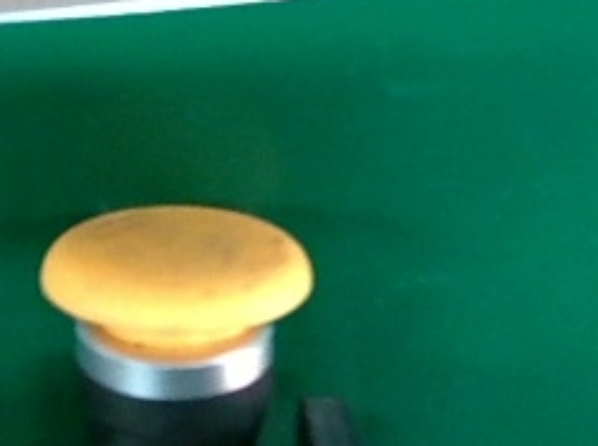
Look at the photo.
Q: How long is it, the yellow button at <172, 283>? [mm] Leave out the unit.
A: 39
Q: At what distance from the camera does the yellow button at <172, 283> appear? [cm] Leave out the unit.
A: 13.5
